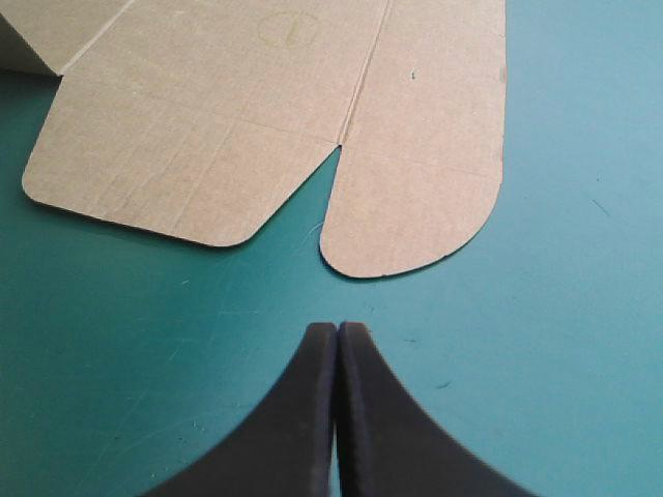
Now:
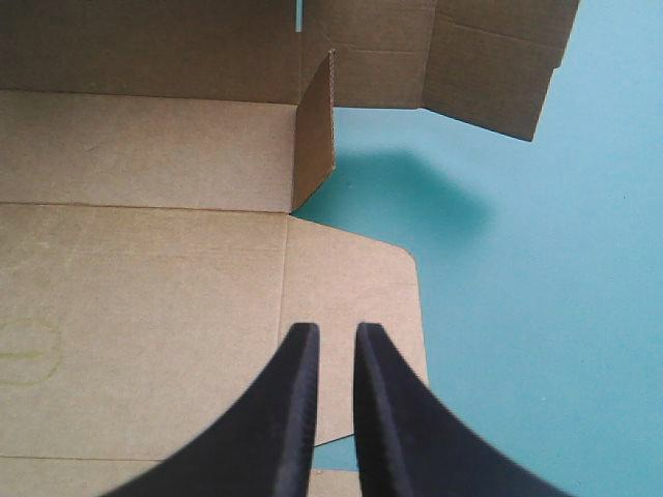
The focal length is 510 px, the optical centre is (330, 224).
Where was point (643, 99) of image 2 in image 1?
out of view
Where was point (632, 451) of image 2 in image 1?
out of view
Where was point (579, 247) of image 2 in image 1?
out of view
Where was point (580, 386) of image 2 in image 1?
out of view
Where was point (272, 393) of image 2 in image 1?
on the gripper
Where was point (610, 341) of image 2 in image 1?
out of view
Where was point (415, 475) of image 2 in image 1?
on the gripper
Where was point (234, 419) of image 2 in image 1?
on the gripper
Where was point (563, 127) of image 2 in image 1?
out of view
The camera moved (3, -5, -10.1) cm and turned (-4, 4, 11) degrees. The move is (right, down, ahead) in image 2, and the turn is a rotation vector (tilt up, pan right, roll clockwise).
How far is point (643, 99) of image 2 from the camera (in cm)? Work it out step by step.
In image 1: out of view, so can't triangulate
Depth by eye ≈ 48.9 cm
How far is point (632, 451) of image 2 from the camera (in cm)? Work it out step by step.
In image 1: out of view, so can't triangulate
Depth by eye ≈ 30.6 cm
